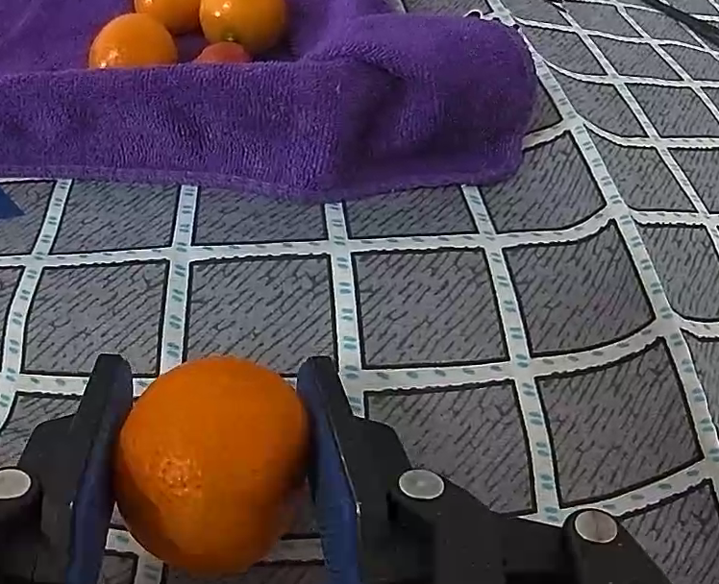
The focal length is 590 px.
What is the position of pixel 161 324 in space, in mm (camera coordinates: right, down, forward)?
(-49, 8, 140)

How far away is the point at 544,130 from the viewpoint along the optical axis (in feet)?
0.607

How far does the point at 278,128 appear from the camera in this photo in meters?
0.156

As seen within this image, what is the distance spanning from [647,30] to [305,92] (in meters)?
0.207

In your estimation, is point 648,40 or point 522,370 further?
point 648,40

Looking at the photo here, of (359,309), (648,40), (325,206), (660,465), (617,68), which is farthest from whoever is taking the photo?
(648,40)

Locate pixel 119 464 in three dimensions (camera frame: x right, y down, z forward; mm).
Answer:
(-38, 29, 89)

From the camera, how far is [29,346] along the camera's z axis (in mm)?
133

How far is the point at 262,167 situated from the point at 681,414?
12.9 centimetres

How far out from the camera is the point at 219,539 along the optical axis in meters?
0.088

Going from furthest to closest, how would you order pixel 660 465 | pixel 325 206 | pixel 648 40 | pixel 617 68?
1. pixel 648 40
2. pixel 617 68
3. pixel 325 206
4. pixel 660 465

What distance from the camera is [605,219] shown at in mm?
160

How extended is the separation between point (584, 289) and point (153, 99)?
5.10 inches

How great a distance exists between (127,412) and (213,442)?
0.069 ft

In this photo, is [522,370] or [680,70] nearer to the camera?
[522,370]

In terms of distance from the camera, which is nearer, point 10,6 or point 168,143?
point 168,143

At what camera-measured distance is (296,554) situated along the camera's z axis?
4.42 inches

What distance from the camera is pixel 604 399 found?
13.5cm

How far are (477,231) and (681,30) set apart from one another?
21.0cm

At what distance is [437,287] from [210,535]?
87mm

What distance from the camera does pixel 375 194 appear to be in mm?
171

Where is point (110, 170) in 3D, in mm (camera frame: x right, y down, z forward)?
(-76, -37, 167)

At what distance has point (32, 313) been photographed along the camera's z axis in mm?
138
